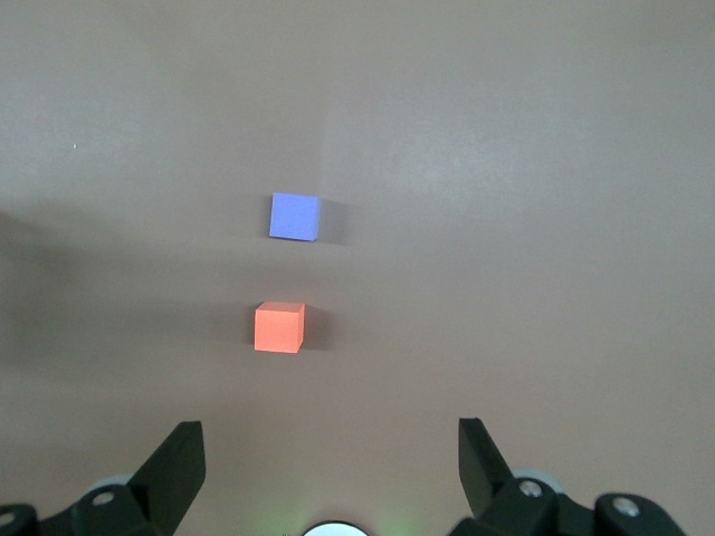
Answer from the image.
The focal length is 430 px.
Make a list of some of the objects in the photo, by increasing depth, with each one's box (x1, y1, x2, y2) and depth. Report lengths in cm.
1. blue cube: [269, 192, 321, 241], 59.3 cm
2. orange cube: [255, 302, 305, 353], 61.8 cm

